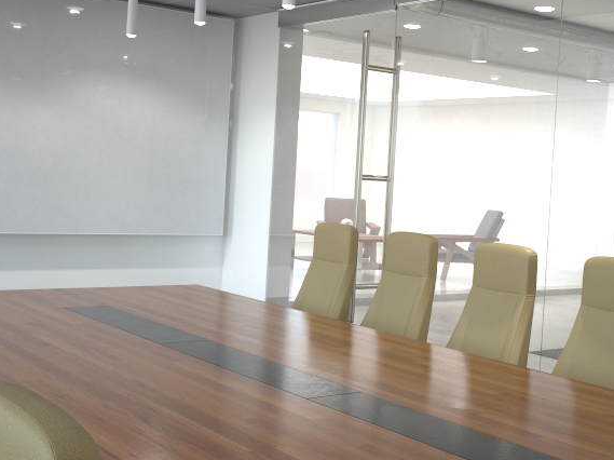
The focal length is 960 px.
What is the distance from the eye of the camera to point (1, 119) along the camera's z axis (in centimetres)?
967

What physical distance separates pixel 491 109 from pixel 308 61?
9.12 feet

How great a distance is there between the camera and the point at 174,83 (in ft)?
35.0

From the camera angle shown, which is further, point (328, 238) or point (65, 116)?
point (65, 116)

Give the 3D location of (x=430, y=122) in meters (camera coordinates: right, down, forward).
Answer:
(1.09, -0.95, 8.40)

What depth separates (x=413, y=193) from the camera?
8.57 meters

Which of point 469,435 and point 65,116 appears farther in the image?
point 65,116

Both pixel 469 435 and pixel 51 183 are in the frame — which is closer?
pixel 469 435

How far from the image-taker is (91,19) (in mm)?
10079

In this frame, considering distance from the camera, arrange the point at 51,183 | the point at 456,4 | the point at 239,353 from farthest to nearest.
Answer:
1. the point at 51,183
2. the point at 456,4
3. the point at 239,353

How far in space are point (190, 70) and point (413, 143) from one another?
130 inches

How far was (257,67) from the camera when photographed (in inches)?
428

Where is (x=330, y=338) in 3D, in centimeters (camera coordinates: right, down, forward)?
(12, 56, 495)

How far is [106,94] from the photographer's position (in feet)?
33.6

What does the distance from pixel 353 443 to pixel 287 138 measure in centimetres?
744

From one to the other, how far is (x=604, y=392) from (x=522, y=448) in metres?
1.04

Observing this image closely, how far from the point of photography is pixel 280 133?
409 inches

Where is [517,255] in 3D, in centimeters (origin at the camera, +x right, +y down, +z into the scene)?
(115, 14, 516)

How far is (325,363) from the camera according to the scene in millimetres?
4294

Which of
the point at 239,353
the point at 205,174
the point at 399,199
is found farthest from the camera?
the point at 205,174

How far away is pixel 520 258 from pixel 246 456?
2.70 meters

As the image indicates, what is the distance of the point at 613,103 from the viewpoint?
22.2ft

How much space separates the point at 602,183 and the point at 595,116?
1.65ft
